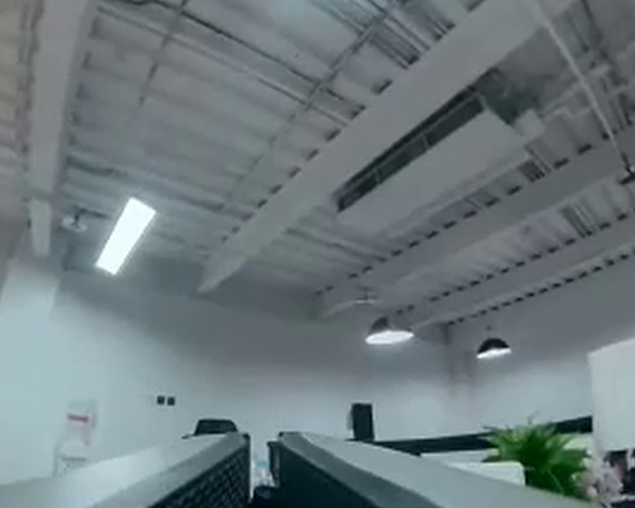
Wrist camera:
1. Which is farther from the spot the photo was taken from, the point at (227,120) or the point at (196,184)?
The point at (196,184).
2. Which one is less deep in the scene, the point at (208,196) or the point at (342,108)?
The point at (342,108).
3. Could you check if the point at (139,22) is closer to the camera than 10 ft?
Yes.
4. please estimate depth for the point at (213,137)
8.2 ft.
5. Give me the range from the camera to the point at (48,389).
8.6 ft.
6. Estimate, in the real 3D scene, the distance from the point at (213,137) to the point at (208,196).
2.3 ft.
